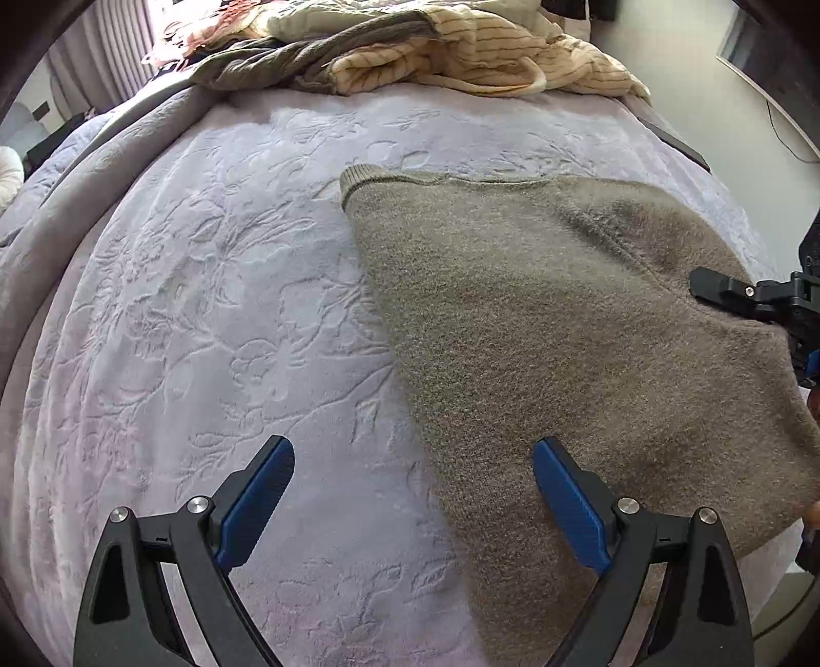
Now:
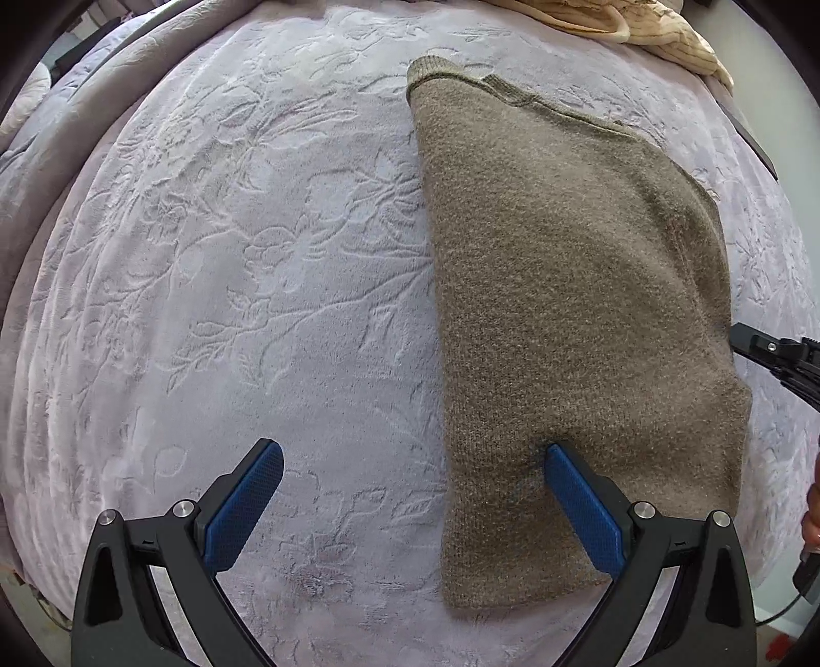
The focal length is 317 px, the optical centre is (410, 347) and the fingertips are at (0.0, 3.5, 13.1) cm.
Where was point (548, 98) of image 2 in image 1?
[479, 171]
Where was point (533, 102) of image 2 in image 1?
[448, 178]
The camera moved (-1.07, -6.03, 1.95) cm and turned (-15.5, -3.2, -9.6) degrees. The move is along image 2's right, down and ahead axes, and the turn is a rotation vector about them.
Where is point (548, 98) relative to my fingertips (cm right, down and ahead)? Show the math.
Same point in image 1: (479, 171)
Lens distortion: too large to triangulate
Depth ≈ 17.6 cm
Right of the camera ≈ 11.0 cm
Down from the camera ≈ -19.8 cm
From the fingertips = (right, down, depth) - fingertips = (11.0, -19.8, 17.6) - (0.0, 3.5, 13.1) = (11.0, -23.3, 4.5) cm
Between the fingers? no
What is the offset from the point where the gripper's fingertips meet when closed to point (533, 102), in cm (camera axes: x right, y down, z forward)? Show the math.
Same point in image 1: (448, 178)
Lens distortion: too large to triangulate
Depth ≈ 17.7 cm
Right of the camera ≈ 9.5 cm
Down from the camera ≈ -19.0 cm
From the fingertips = (right, down, depth) - fingertips = (9.5, -19.0, 17.7) - (0.0, 3.5, 13.1) = (9.5, -22.5, 4.6) cm
Between the fingers? no
